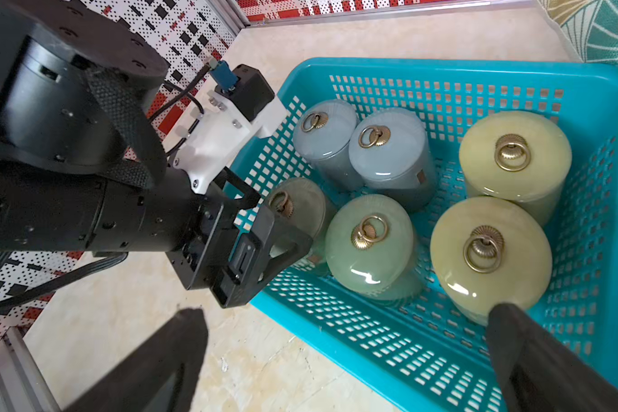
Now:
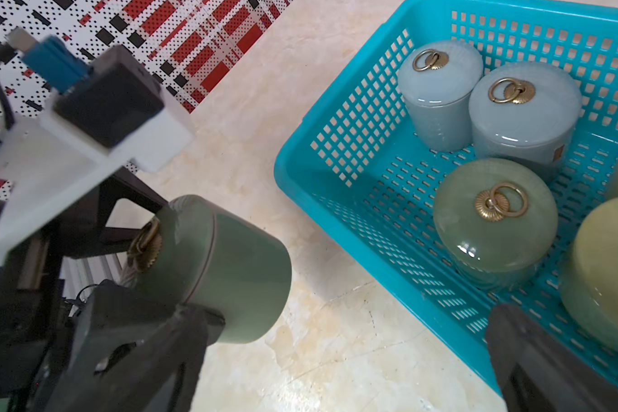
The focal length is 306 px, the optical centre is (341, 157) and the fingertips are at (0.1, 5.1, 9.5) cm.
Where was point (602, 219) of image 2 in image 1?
[442, 226]
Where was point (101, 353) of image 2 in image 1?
out of view
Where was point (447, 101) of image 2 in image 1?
[335, 151]
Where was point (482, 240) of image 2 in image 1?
[365, 267]
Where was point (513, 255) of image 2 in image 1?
[390, 272]
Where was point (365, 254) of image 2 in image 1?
[283, 312]
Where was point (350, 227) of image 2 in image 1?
[271, 291]
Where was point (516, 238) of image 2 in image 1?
[387, 257]
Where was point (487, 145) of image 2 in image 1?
[366, 183]
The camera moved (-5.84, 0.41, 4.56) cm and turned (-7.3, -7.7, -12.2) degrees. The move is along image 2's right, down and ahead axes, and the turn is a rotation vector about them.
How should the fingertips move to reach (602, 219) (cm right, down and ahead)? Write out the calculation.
Match in image 1: (442, 226)
Lens distortion: small
Without the rotation = (442, 226) rotated by (7.3, 7.7, 12.2) degrees = (473, 213)
Disparity in x = 473 - 602 = -129 px
Pixels from centre = 473 - 341 = 132 px
Depth = (focal length × move right - pixels from centre × move ahead) / disparity = (306 × (-5.84) - 132 × 4.56) / (-129) = (-1787.04 - 601.92) / (-129) = -2388.96 / (-129) = 18.5 cm
Right of the camera ≈ 15.8 cm
Down from the camera ≈ 3.5 cm
Offset = (right, down, depth) - fingertips = (15.8, 3.5, 18.5) - (0.1, 5.1, 9.5) = (15.7, -1.6, 9.0) cm
If I closed now, would that point be between the fingertips? no
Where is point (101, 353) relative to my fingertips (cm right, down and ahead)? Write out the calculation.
Match in image 1: out of view, so can't triangulate
Estimated depth ≈ 13.2 cm
Right of the camera ≈ -10.4 cm
Down from the camera ≈ 7.9 cm
Offset = (right, down, depth) - fingertips = (-10.4, 7.9, 13.2) - (0.1, 5.1, 9.5) = (-10.5, 2.8, 3.7) cm
If I closed now, would that point be between the fingertips? no
